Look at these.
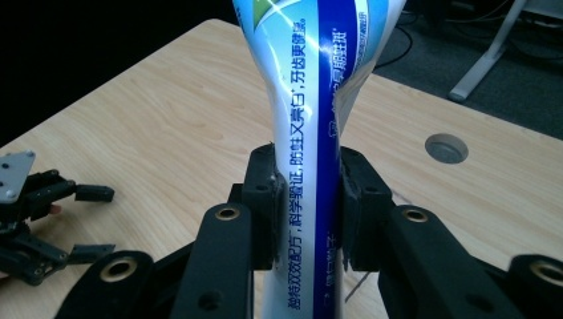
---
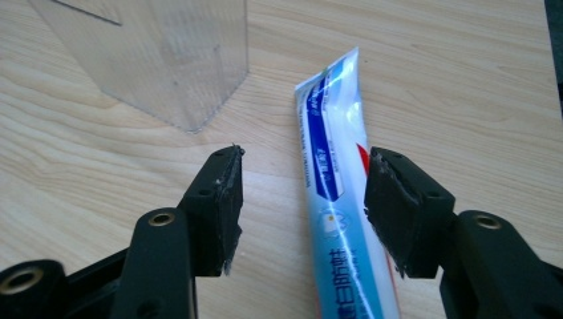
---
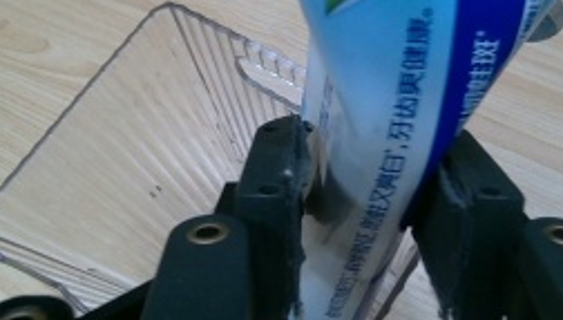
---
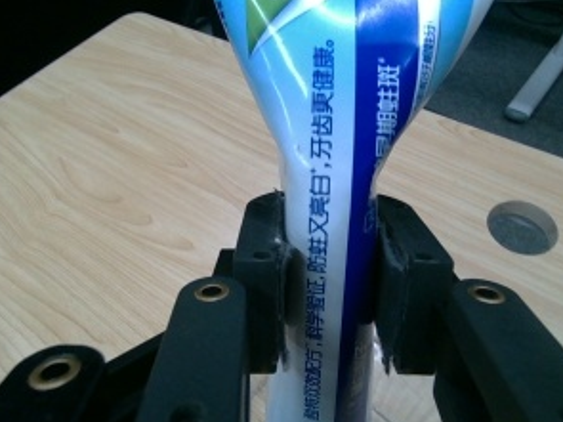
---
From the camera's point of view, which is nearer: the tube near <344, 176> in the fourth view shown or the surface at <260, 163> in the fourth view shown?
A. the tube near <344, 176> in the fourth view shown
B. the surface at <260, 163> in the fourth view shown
A.

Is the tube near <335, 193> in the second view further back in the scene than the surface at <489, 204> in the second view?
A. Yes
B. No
B.

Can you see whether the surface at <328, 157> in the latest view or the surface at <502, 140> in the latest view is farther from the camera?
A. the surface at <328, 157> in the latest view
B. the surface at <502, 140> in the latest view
B.

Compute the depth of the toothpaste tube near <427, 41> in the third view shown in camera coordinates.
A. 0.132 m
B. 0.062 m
B.

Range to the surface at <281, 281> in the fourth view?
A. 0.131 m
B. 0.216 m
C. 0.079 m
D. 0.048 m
C.

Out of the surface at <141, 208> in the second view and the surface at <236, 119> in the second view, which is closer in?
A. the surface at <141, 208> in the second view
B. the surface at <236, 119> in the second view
A.

